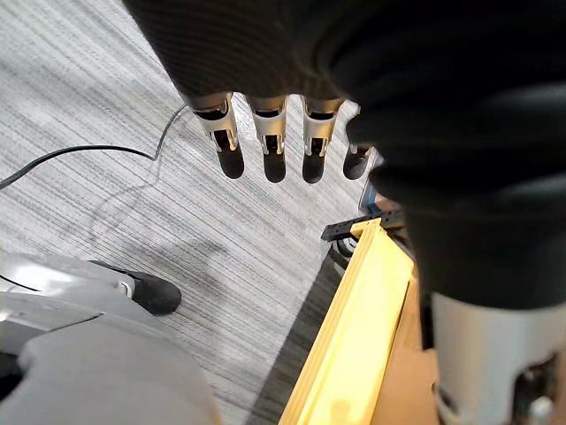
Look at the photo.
How far away does the surface at (122, 67) sit from the point where this was shot (inches)? -> 21.7
Tell me how far into the scene the surface at (204, 266) sits, measured from the camera. Use inches. -> 23.0
Does the surface at (234, 33) or the surface at (36, 227) sit farther from the camera? -> surface at (36, 227)
Estimate depth: the surface at (359, 116). Use inches. -> 2.4
